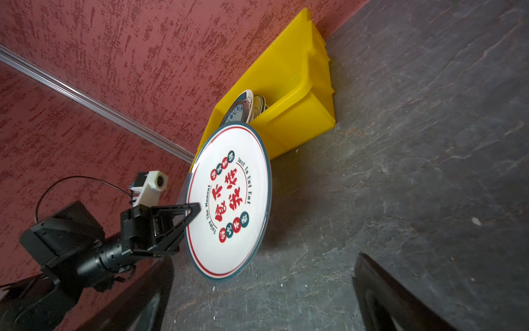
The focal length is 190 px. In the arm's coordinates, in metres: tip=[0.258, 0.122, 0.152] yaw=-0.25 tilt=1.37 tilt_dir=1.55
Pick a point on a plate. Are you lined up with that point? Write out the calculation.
Plate: at (230, 181)
Spot straight below the gripper: (379, 306)
Error right in the image: about -0.107 m
Error up in the image: about 0.143 m
Image right, in the arm's axes = (cos(yaw), sin(yaw)) = (cos(-0.25), sin(-0.25)) = (0.969, -0.247)
Image up, in the arm's axes = (-sin(yaw), cos(yaw)) = (0.247, 0.969)
Move = error right * image right + error up * image up = -0.107 * (0.969, -0.247) + 0.143 * (0.247, 0.969) = (-0.068, 0.165) m
Goal = tip + move = (0.258, 0.122) + (-0.068, 0.165) = (0.190, 0.287) m
Distance to move = sqrt((-0.068)^2 + 0.165^2) = 0.178 m
Lined up (within 0.02 m)? 0.178 >= 0.02, so no
